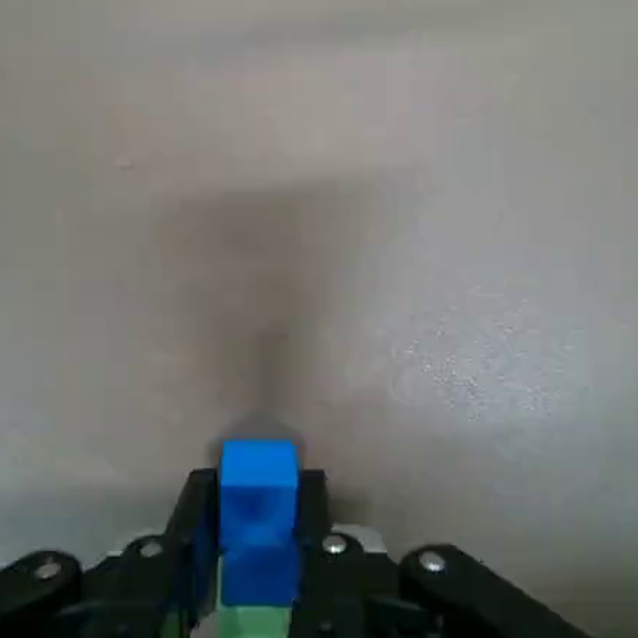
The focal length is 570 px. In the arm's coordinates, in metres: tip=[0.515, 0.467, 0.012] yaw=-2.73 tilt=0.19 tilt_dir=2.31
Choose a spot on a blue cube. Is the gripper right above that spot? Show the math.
Blue cube: pixel (258, 510)
Going straight down, the gripper lands at: (262, 494)
Offset right in the image ~ -0.001 m
Offset up in the image ~ 0.011 m (measured in the arm's xy plane; from this camera angle, the point appears below the landing spot)
Image right, in the arm's axes = (cos(yaw), sin(yaw)) = (cos(-2.73), sin(-2.73)) = (-0.916, -0.400)
Image up, in the arm's axes = (-sin(yaw), cos(yaw)) = (0.400, -0.916)
Move = offset right * image right + offset up * image up = -0.001 * (-0.916, -0.400) + 0.011 * (0.400, -0.916) = (0.005, -0.010) m
New position = tip + move = (0.515, 0.467) + (0.005, -0.010) = (0.520, 0.457) m
Distance to move = sqrt(0.005**2 + (-0.010)**2) = 0.011 m
Lined up (within 0.02 m)? 0.011 < 0.02, so yes
